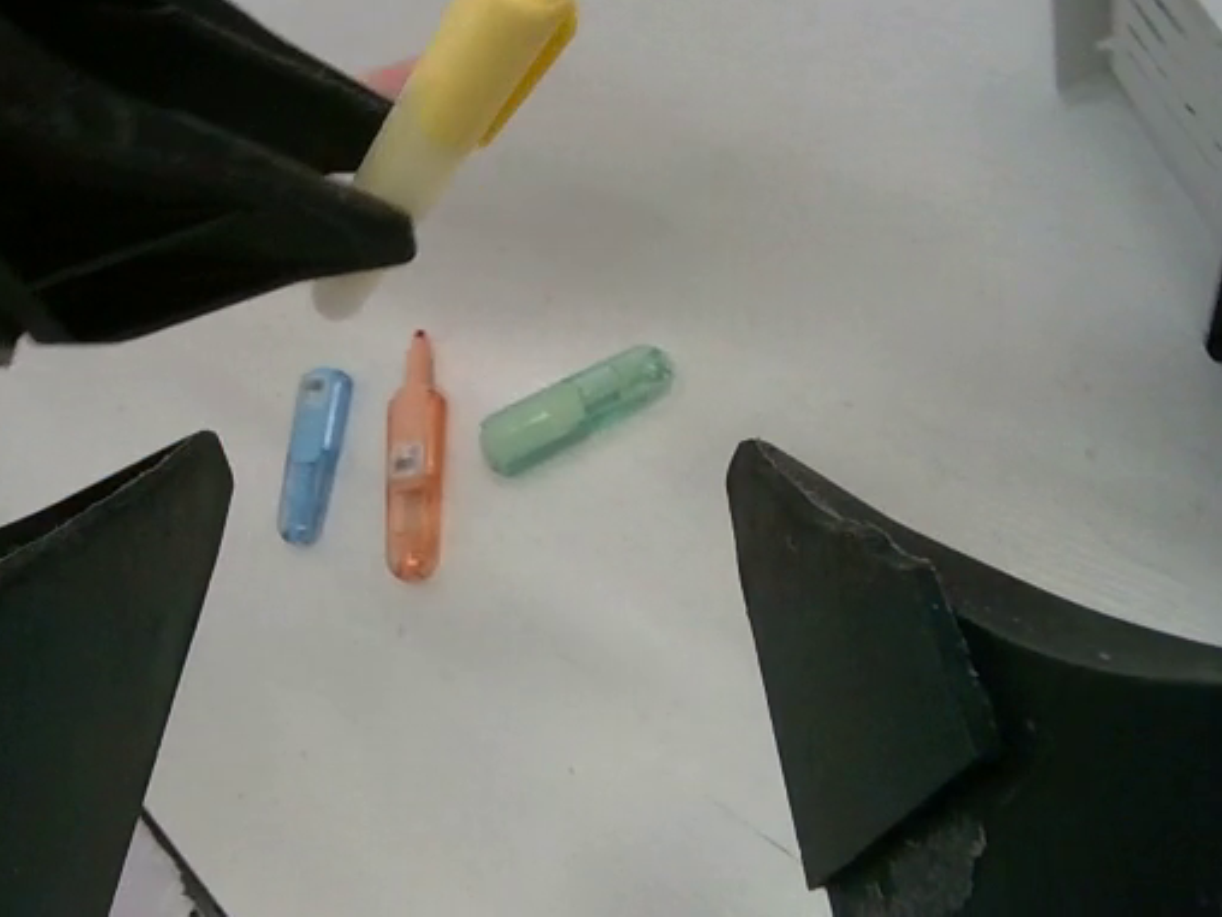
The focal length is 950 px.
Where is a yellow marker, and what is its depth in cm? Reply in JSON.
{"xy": [508, 20], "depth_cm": 16.9}
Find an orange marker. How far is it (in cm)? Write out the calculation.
Location: (417, 410)
Edge pixels: (417, 330), (417, 581)
Apparent size = 581 - 330 = 251 px
True size ≈ 11.7 cm
Depth = focal length × true size / apparent size = 950 × 11.7 / 251 = 44.3 cm
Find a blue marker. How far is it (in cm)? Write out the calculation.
Location: (316, 441)
Edge pixels: (299, 542), (329, 369)
Apparent size = √((329 - 299)² + (542 - 369)²) = 176 px
True size ≈ 8.3 cm
Depth = focal length × true size / apparent size = 950 × 8.3 / 176 = 44.8 cm
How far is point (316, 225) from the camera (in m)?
0.202
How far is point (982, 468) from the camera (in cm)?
31.2
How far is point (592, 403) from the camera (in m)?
0.384
